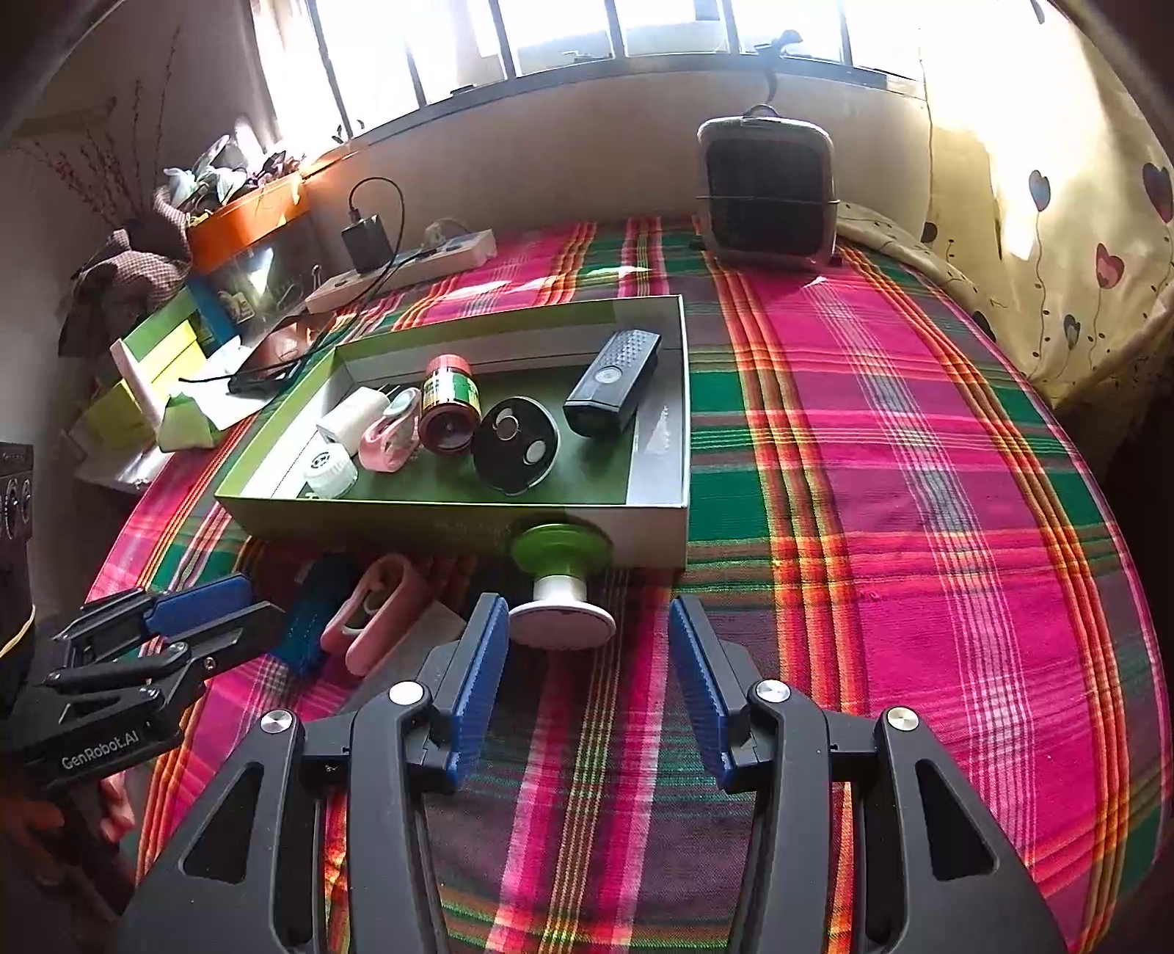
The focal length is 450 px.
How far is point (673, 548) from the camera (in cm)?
14.8
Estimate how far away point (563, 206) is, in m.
0.501
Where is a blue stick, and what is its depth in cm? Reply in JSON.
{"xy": [312, 613], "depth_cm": 15.5}
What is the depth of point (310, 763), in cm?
5.9
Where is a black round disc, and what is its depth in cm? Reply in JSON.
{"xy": [516, 445], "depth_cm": 19.1}
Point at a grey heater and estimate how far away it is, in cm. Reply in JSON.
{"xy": [767, 195], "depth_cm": 27.7}
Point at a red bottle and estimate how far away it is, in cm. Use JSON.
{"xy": [450, 401], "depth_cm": 19.9}
